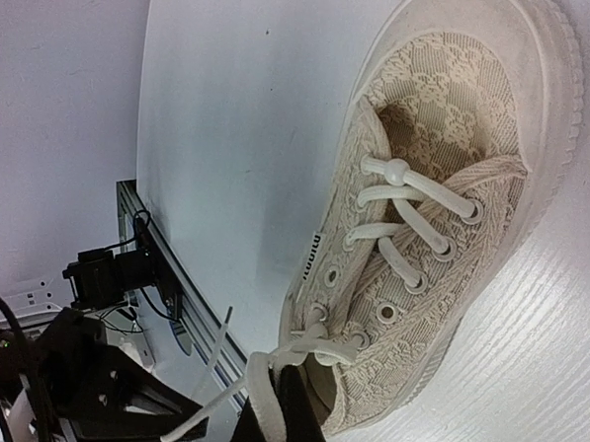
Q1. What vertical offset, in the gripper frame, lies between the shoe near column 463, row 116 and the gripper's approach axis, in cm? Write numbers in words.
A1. up by seven centimetres

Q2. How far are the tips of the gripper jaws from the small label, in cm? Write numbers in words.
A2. seven centimetres

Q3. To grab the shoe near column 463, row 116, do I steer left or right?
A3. right

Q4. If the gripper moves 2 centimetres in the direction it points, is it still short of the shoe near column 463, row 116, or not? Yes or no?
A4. yes

